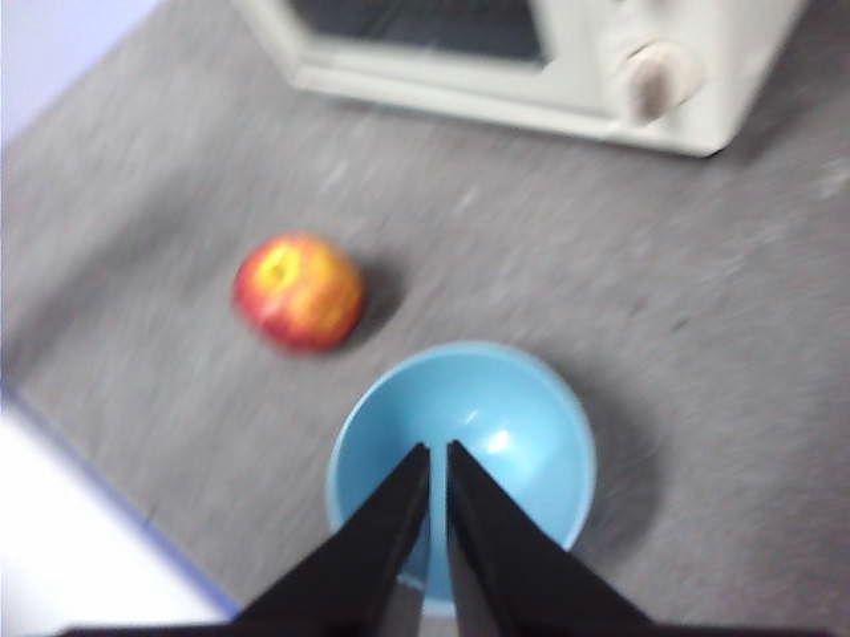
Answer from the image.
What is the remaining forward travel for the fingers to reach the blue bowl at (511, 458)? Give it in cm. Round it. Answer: 16 centimetres.
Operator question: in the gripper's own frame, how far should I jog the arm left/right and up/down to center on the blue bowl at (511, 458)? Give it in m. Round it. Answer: Right 0.04 metres, then down 0.11 metres.
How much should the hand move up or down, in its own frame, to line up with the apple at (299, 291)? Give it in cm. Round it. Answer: Down 4 centimetres.
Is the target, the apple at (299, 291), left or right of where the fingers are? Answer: Left.
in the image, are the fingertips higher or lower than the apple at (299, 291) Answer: Lower.
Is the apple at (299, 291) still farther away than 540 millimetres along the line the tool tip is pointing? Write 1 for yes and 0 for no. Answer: 0
